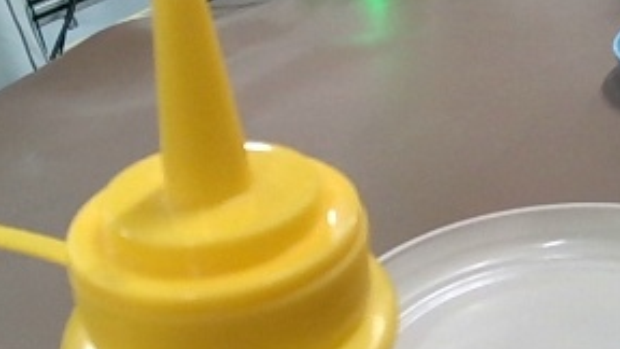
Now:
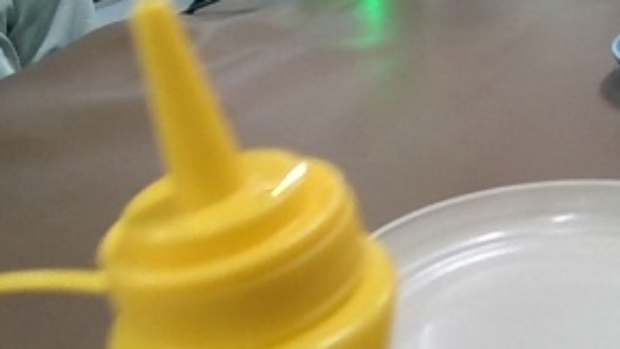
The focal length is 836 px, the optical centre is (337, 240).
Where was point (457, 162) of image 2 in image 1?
[456, 175]
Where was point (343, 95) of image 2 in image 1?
[343, 100]
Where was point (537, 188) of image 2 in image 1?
[533, 211]
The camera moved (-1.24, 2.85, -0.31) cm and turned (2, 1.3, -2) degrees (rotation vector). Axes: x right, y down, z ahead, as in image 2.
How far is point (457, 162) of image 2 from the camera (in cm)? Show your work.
Match in image 1: (456, 175)
Lens distortion: small
Without the rotation = (456, 175) rotated by (-2, -1.3, 2) degrees = (438, 208)
Parallax in y = 208 - 162 = 46 px
Pixels from centre = 208 - 240 = -32 px
Depth = (focal length · move down - pixels from centre · move ahead) / parallax = (836 · 2.85 - (-32) · (-0.31)) / 46 = (2382.6 - 9.92) / 46 = 2372.68 / 46 = 51.6 cm
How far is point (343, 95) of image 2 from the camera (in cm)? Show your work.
Match in image 1: (343, 100)
Lens distortion: small
Without the rotation = (343, 100) rotated by (-2, -1.3, 2) degrees = (328, 130)
Parallax in y = 130 - 95 = 35 px
Pixels from centre = 130 - 240 = -110 px
Depth = (focal length · move down - pixels from centre · move ahead) / parallax = (836 · 2.85 - (-110) · (-0.31)) / 35 = (2382.6 - 34.1) / 35 = 2348.5 / 35 = 67.1 cm
